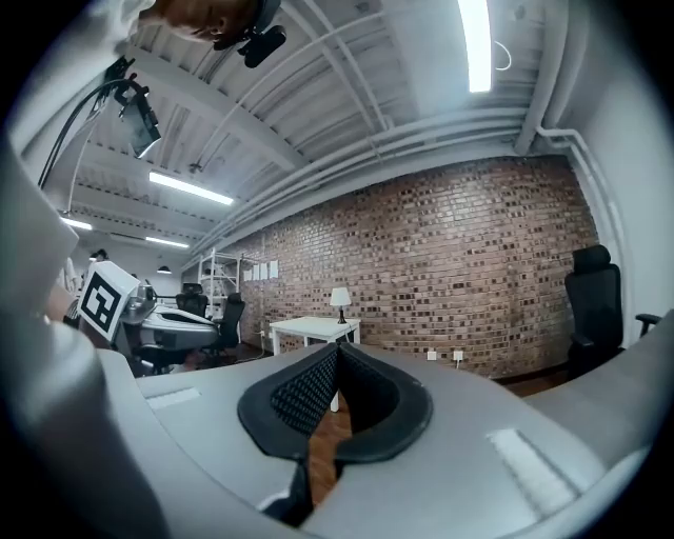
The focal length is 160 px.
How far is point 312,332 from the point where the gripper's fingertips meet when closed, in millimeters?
1307

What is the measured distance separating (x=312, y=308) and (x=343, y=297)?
0.705 m

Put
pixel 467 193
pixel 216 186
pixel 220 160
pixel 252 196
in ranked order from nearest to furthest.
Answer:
pixel 467 193, pixel 220 160, pixel 216 186, pixel 252 196

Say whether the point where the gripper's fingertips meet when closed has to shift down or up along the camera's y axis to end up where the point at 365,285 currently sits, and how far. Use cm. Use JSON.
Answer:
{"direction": "down", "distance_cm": 17.6}

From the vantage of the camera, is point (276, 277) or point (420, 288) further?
point (276, 277)

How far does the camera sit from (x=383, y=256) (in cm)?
166.2

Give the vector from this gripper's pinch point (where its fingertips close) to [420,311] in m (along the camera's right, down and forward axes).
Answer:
(0.779, 0.395, 1.302)

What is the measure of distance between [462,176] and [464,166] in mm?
137

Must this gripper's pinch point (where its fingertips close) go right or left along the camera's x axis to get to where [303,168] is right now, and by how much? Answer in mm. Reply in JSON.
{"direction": "left", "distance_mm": 444}

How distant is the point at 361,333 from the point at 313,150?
94.78 inches

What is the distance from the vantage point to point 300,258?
88.12 inches

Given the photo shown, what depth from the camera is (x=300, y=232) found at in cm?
230.6

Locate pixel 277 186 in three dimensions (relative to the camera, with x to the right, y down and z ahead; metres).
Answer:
(-0.880, -1.084, 1.976)

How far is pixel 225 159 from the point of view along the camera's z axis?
67.75 inches

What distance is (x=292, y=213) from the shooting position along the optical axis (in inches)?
95.87

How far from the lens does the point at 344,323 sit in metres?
1.513

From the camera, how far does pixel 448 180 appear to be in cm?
139.0

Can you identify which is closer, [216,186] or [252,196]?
[216,186]

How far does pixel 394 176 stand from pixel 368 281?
128.1 centimetres

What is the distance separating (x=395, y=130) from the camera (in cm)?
120.9

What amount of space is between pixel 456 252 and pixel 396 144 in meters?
1.235

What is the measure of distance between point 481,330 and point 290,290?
7.743 ft

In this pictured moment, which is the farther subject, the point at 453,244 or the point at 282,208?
the point at 282,208

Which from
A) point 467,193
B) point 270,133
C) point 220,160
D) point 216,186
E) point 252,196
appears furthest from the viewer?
point 252,196

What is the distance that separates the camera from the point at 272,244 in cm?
261.1

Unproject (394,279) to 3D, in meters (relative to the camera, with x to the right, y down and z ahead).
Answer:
(0.548, 0.149, 1.576)

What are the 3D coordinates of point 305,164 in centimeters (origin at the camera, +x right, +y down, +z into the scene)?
(-49.4, -141.1, 198.1)
